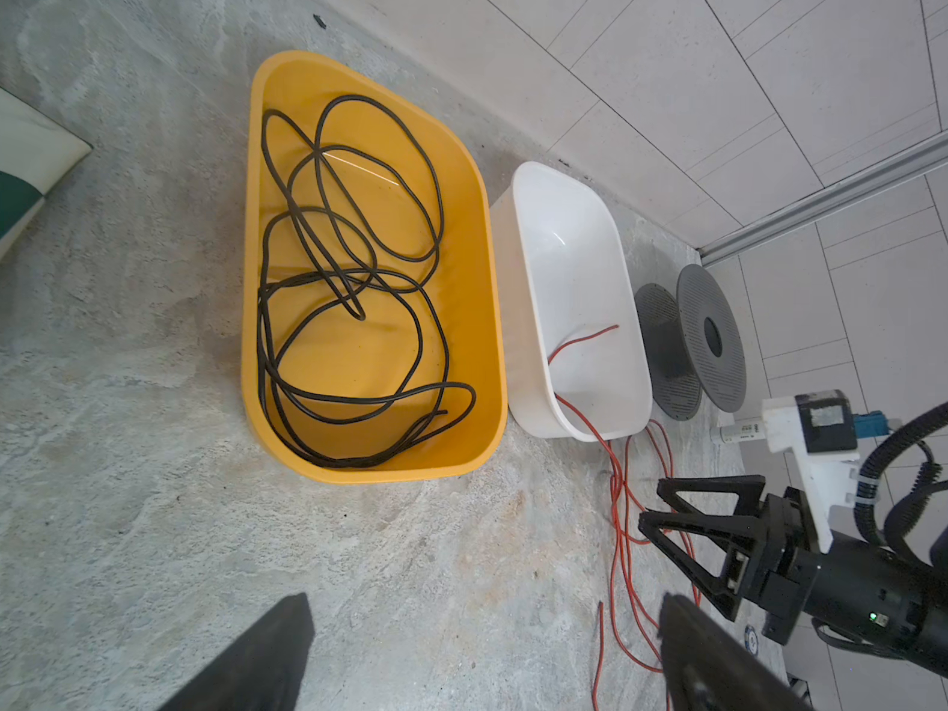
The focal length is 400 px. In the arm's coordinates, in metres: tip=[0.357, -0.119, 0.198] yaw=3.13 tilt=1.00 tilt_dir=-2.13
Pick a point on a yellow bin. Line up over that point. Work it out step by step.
Yellow bin: at (345, 356)
Spot straight below the gripper: (274, 571)
Error right in the image: about 0.024 m
Error up in the image: about 0.127 m
Image right, in the arm's axes = (cos(yaw), sin(yaw)) = (cos(3.13), sin(3.13)) = (-1.000, 0.012)
Image up, in the arm's axes = (-sin(yaw), cos(yaw)) = (-0.012, -1.000)
Move = error right * image right + error up * image up = 0.024 * (-1.000, 0.012) + 0.127 * (-0.012, -1.000) = (-0.026, -0.127) m
Target = tip + move = (0.357, -0.119) + (-0.026, -0.127) = (0.331, -0.246) m
Length of the move = sqrt((-0.026)^2 + (-0.127)^2) = 0.130 m
Lined up before the move (within 0.02 m)? 0.130 >= 0.02, so no
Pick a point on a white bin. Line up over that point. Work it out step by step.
White bin: at (562, 274)
Spot straight below the gripper: (274, 571)
Error right in the image: about 0.263 m
Error up in the image: about 0.285 m
Image right, in the arm's axes = (cos(yaw), sin(yaw)) = (cos(3.13), sin(3.13)) = (-1.000, 0.012)
Image up, in the arm's axes = (-sin(yaw), cos(yaw)) = (-0.012, -1.000)
Move = error right * image right + error up * image up = 0.263 * (-1.000, 0.012) + 0.285 * (-0.012, -1.000) = (-0.266, -0.282) m
Target = tip + move = (0.357, -0.119) + (-0.266, -0.282) = (0.091, -0.401) m
Length of the move = sqrt((-0.266)^2 + (-0.282)^2) = 0.388 m
Lined up before the move (within 0.02 m)? 0.388 >= 0.02, so no
